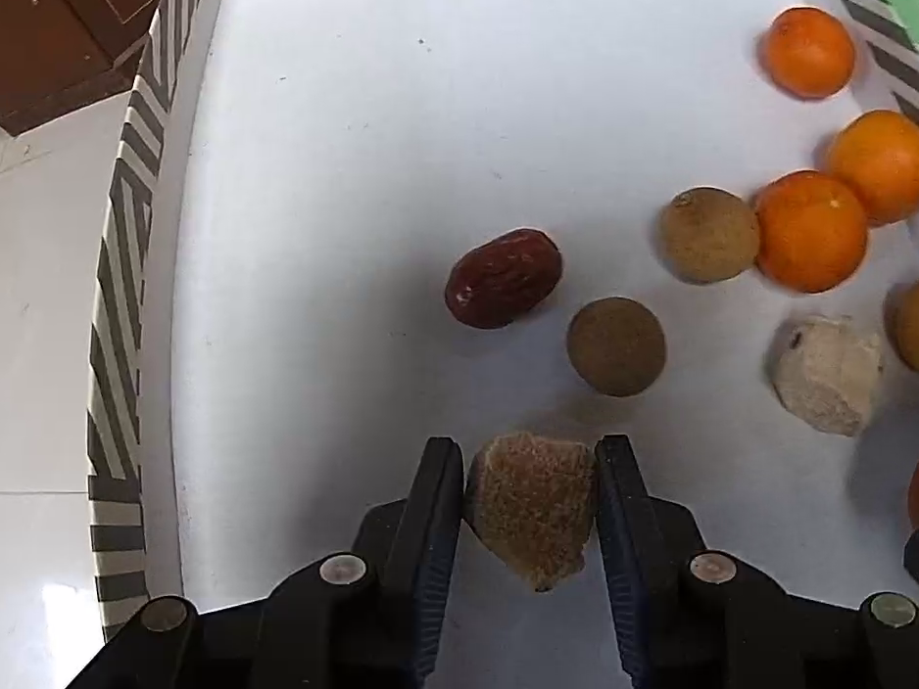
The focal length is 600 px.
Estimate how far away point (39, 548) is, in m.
0.78
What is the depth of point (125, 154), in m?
0.12
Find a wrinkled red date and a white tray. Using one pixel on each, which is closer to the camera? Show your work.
Wrinkled red date: at (504, 277), depth ≈ 13.4 cm
White tray: at (456, 68), depth ≈ 17.1 cm
Depths: 13.4 < 17.1
Answer: wrinkled red date
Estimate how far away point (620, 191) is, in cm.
16.0
